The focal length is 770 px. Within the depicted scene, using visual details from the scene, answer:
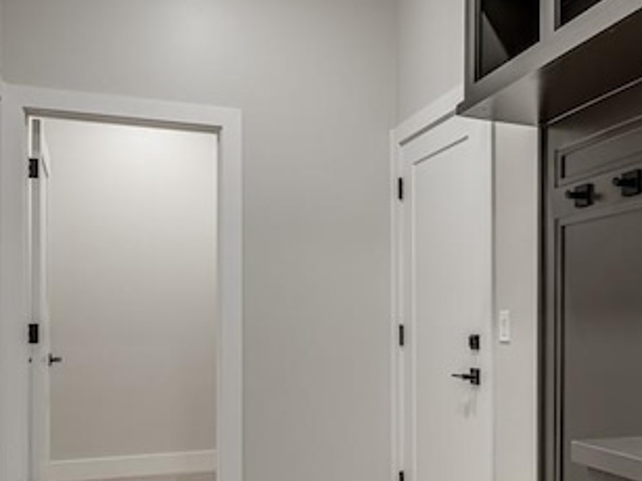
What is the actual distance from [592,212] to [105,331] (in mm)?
4298

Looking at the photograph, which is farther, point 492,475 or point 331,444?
point 331,444

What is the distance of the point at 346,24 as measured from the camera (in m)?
4.01

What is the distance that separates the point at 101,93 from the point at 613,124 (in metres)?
2.35

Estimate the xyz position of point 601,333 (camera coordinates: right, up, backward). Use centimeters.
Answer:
(84, -27, -219)

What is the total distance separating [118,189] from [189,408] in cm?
168

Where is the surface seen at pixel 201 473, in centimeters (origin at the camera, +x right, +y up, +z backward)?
(-87, -173, -572)

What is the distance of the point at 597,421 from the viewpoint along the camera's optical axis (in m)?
2.17

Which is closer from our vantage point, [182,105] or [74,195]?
[182,105]

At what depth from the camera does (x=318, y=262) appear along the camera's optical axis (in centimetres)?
385

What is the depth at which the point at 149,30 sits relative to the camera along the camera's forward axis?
3.77 metres

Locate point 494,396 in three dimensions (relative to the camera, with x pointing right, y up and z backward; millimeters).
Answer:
(662, -594, -2833)

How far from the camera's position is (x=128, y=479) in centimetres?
555

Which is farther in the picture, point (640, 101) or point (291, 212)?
point (291, 212)

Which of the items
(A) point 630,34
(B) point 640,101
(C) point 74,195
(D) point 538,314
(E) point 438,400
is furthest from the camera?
(C) point 74,195

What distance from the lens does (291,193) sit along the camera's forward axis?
3.85m

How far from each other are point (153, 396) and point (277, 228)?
2.54 meters

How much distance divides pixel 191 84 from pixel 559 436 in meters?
2.38

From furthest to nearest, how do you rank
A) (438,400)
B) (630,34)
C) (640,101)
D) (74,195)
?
(74,195), (438,400), (640,101), (630,34)

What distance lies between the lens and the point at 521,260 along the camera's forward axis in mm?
2691

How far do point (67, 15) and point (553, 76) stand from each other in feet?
7.87

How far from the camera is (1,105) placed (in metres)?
3.53

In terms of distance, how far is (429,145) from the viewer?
3.53 meters
